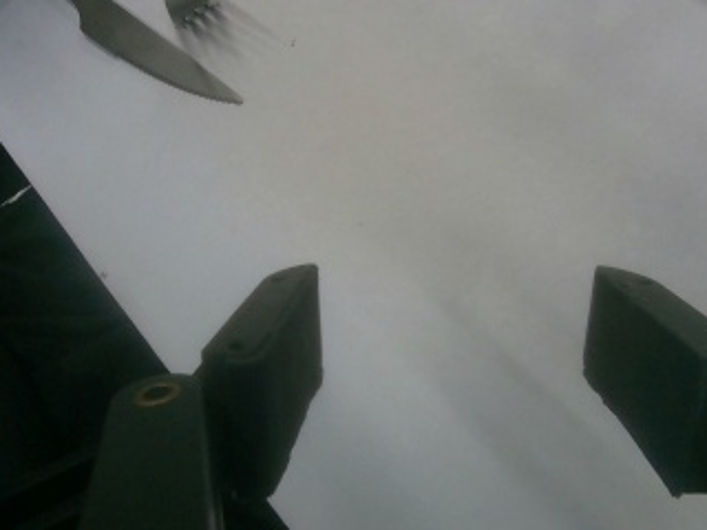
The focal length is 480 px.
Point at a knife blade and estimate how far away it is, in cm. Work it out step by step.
Location: (109, 25)
Endpoints: (144, 70), (166, 39)
Span in pixels = sqrt((166 - 144)^2 + (70 - 39)^2) = 38 px
Real span ≈ 1.7 cm
Depth = focal length * real span / span in pixels = 480 * 1.7 / 38 = 21.5 cm
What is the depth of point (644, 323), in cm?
8.1
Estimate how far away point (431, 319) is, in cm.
16.7
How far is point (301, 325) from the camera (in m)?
0.088
